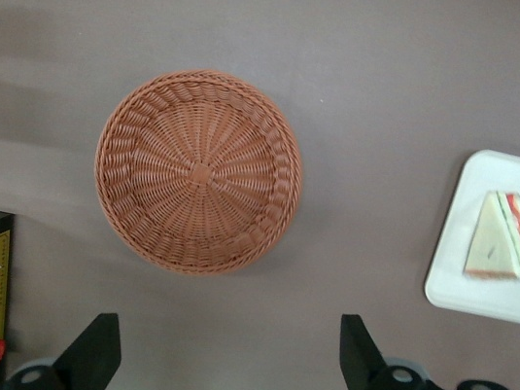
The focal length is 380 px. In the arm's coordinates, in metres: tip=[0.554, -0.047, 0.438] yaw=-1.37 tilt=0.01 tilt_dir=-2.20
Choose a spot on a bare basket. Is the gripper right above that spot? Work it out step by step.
Bare basket: at (197, 171)
Where the gripper would land: (250, 186)
Gap right in the picture ~ -0.080 m
Gap up in the picture ~ 0.024 m
Picture right, in the arm's axes = (cos(yaw), sin(yaw)) = (cos(-1.37), sin(-1.37)) = (0.199, -0.980)
Picture up, in the arm's axes = (-sin(yaw), cos(yaw)) = (0.980, 0.199)
Move = gap right * picture right + gap up * picture up = -0.080 * (0.199, -0.980) + 0.024 * (0.980, 0.199) = (0.008, 0.083) m
New position = tip + move = (0.554, -0.047) + (0.008, 0.083) = (0.562, 0.036) m
Length of the move = sqrt(0.008**2 + 0.083**2) = 0.083 m
Lined up (within 0.02 m)? 0.083 >= 0.02, so no
